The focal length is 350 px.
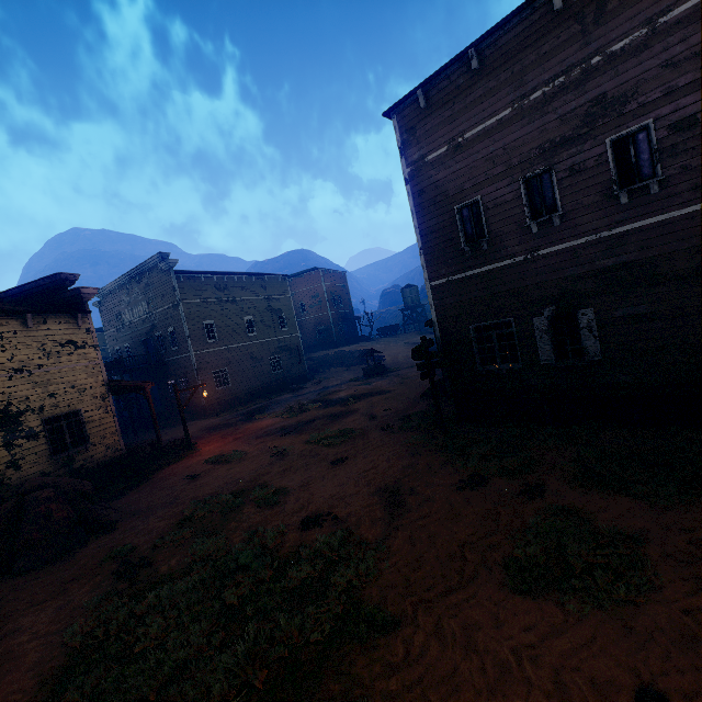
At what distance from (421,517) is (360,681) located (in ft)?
11.1

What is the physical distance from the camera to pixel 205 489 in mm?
11492

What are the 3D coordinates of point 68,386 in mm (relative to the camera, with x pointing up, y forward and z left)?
(-1358, 13367, 10756)

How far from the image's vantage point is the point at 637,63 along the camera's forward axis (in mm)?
7812

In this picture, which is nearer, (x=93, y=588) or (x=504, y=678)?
(x=504, y=678)

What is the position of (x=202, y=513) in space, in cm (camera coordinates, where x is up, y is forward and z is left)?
(-445, 959, 406)

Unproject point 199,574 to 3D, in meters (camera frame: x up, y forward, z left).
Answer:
(-4.33, 6.82, 2.95)

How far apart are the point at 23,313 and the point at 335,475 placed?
12.1 metres

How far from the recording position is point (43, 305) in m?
14.0

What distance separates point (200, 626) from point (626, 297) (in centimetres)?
1120

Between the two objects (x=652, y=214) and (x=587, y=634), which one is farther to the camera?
(x=652, y=214)

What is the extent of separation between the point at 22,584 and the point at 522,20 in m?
18.4

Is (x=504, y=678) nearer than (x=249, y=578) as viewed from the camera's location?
Yes

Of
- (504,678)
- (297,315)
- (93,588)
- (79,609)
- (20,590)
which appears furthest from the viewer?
(297,315)

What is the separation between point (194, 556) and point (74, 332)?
11.2m

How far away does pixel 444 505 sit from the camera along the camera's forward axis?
7.30 metres

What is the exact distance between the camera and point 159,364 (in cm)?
2850

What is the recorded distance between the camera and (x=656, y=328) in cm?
842

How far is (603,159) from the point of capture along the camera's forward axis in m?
8.52

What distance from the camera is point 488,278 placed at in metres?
11.0

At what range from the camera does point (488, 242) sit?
35.3 ft

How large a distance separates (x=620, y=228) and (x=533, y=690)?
9.39m

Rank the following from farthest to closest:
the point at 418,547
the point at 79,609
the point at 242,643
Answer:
the point at 79,609 > the point at 418,547 > the point at 242,643
